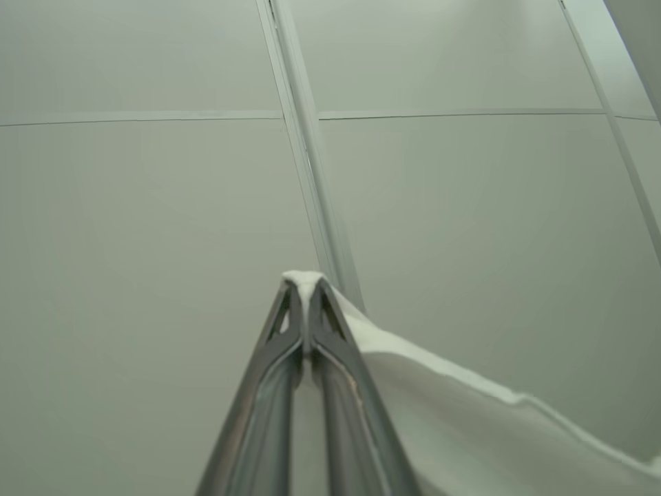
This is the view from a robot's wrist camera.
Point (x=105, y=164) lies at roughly 0.51 m from the camera.
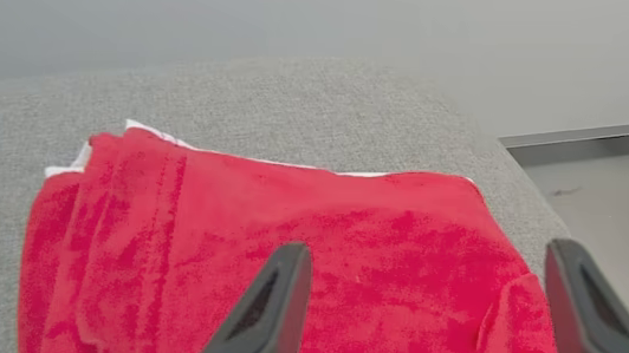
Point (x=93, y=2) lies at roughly 0.59 m from the camera.
